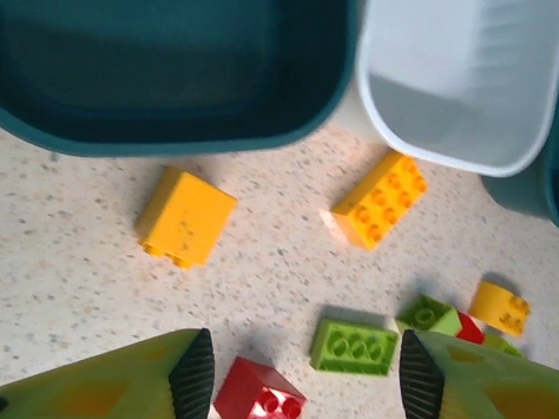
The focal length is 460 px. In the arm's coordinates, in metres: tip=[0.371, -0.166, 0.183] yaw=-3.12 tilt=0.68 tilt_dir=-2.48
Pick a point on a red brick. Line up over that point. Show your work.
Red brick: at (261, 404)
Spot straight below the gripper: (142, 233)
Error right in the image ≈ 0.056 m
Error up in the image ≈ -0.096 m
Image right, in the arm's axes = (cos(yaw), sin(yaw)) = (cos(-3.12), sin(-3.12)) = (-1.000, -0.022)
Image up, in the arm's axes = (-sin(yaw), cos(yaw)) = (0.022, -1.000)
Move = error right × image right + error up × image up = 0.056 × (-1.000, -0.022) + (-0.096) × (0.022, -1.000) = (-0.058, 0.095) m
Target = tip + move = (0.371, -0.166) + (-0.058, 0.095) = (0.313, -0.071) m
Length of the move = √((-0.058)² + 0.095²) = 0.111 m
Lined up already (within 0.02 m)? 0.111 ≥ 0.02, so no
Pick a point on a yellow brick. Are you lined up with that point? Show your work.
Yellow brick: at (185, 216)
Spot straight below the gripper: (142, 233)
Error right in the image ≈ 0.019 m
Error up in the image ≈ 0.008 m
Image right, in the arm's axes = (cos(yaw), sin(yaw)) = (cos(-3.12), sin(-3.12)) = (-1.000, -0.022)
Image up, in the arm's axes = (-sin(yaw), cos(yaw)) = (0.022, -1.000)
Move = error right × image right + error up × image up = 0.019 × (-1.000, -0.022) + 0.008 × (0.022, -1.000) = (-0.019, -0.008) m
Target = tip + move = (0.371, -0.166) + (-0.019, -0.008) = (0.352, -0.174) m
Length of the move = √((-0.019)² + (-0.008)²) = 0.021 m
Lined up (within 0.02 m)? 0.021 ≥ 0.02, so no
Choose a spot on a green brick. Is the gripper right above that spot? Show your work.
Green brick: at (355, 346)
Spot straight below the gripper: (142, 233)
Error right in the image ≈ 0.142 m
Error up in the image ≈ -0.096 m
Image right, in the arm's axes = (cos(yaw), sin(yaw)) = (cos(-3.12), sin(-3.12)) = (-1.000, -0.022)
Image up, in the arm's axes = (-sin(yaw), cos(yaw)) = (0.022, -1.000)
Move = error right × image right + error up × image up = 0.142 × (-1.000, -0.022) + (-0.096) × (0.022, -1.000) = (-0.144, 0.093) m
Target = tip + move = (0.371, -0.166) + (-0.144, 0.093) = (0.227, -0.073) m
Length of the move = √((-0.144)² + 0.093²) = 0.171 m
Lined up (within 0.02 m)? 0.171 ≥ 0.02, so no
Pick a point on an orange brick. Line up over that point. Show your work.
Orange brick: at (380, 200)
Spot straight below the gripper: (142, 233)
Error right in the image ≈ 0.148 m
Error up in the image ≈ 0.006 m
Image right, in the arm's axes = (cos(yaw), sin(yaw)) = (cos(-3.12), sin(-3.12)) = (-1.000, -0.022)
Image up, in the arm's axes = (-sin(yaw), cos(yaw)) = (0.022, -1.000)
Move = error right × image right + error up × image up = 0.148 × (-1.000, -0.022) + 0.006 × (0.022, -1.000) = (-0.148, -0.009) m
Target = tip + move = (0.371, -0.166) + (-0.148, -0.009) = (0.223, -0.175) m
Length of the move = √((-0.148)² + (-0.009)²) = 0.148 m
Lined up already (within 0.02 m)? 0.148 ≥ 0.02, so no
